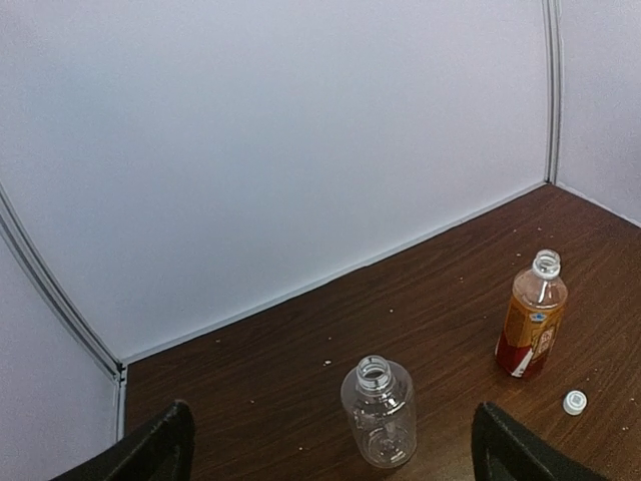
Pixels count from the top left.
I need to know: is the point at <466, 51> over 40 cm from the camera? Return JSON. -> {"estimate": true}
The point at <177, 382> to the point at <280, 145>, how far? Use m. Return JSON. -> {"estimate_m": 0.432}
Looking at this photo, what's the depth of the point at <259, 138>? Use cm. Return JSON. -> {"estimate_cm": 50.6}
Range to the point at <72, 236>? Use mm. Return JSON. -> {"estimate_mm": 446}
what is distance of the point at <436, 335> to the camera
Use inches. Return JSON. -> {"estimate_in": 19.0}
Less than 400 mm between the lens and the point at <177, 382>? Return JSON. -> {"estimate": false}
